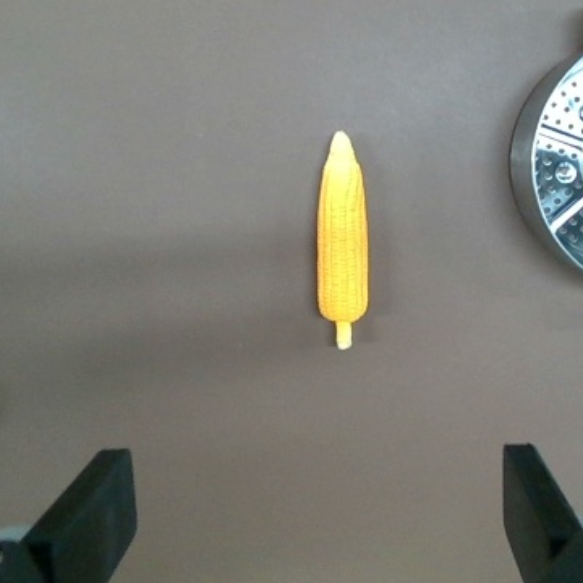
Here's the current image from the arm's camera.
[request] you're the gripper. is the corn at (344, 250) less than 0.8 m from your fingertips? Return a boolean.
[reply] True
